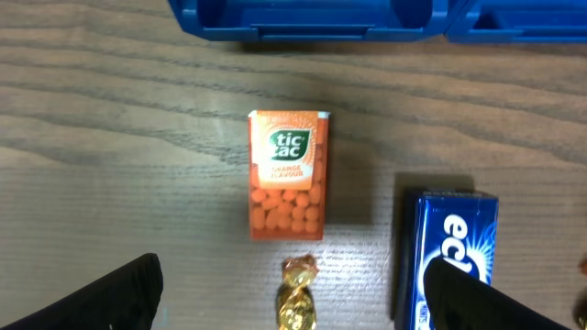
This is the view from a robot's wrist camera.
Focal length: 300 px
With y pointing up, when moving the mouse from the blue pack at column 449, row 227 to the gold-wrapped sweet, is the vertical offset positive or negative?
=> negative
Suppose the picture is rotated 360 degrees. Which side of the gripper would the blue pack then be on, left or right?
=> right
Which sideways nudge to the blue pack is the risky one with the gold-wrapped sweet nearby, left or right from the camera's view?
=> left
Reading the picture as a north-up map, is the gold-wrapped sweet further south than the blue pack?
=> yes
